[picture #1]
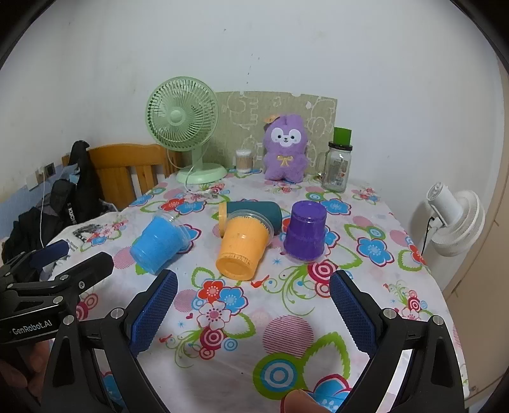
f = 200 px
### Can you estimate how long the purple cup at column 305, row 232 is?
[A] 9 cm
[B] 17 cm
[A] 9 cm

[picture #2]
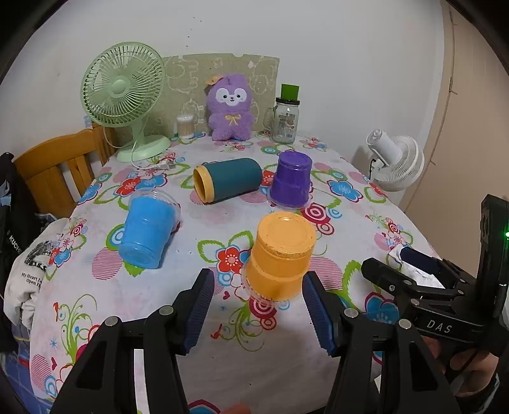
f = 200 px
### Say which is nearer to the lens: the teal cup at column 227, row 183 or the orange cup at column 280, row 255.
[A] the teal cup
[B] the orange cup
[B] the orange cup

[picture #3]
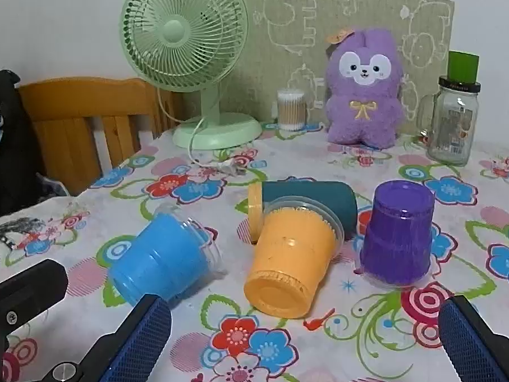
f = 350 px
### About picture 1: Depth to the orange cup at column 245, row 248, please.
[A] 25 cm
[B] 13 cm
[A] 25 cm

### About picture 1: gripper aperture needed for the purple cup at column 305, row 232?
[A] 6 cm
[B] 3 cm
[A] 6 cm

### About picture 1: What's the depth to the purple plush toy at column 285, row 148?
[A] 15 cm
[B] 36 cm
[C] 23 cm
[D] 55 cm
[D] 55 cm

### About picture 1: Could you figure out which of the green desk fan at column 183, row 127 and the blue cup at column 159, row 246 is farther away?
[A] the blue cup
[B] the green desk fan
[B] the green desk fan

